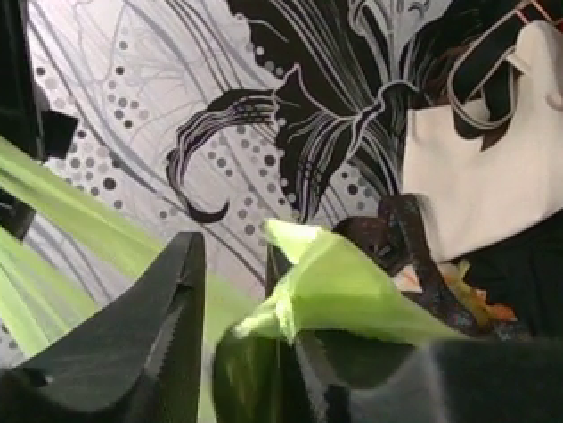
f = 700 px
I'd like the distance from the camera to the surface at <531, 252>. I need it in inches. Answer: 30.2
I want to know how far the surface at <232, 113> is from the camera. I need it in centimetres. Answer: 87.6
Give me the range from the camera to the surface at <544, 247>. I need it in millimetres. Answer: 761
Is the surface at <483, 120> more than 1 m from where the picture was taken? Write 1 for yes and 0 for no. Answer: 0
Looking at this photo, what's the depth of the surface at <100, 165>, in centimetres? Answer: 83.2
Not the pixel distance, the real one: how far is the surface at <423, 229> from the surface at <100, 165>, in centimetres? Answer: 40.3
